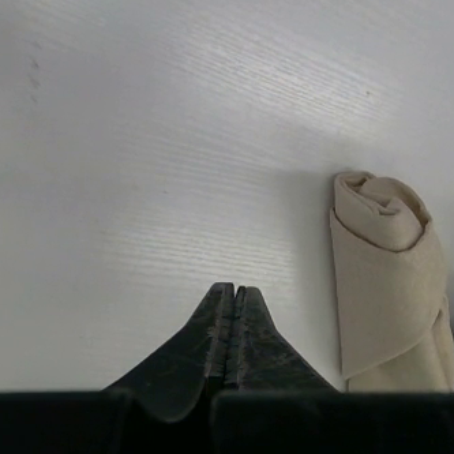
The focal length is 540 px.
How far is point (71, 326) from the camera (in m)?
0.28
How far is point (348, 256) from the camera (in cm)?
33.1
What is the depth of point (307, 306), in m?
0.35
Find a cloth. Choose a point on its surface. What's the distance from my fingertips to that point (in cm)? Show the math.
Where the fingertips would meet: pixel (236, 293), depth ≈ 14.9 cm
Cloth: pixel (391, 269), depth ≈ 31.8 cm
Forward = object depth − fingertip depth = 31.8 − 14.9 = 16.9 cm
Right of the fingertips ≈ 8.6 cm
Down from the fingertips ≈ 0.4 cm
Total distance = √(forward² + right² + down²) = √(16.9² + 8.6² + 0.4²) = 19.0 cm
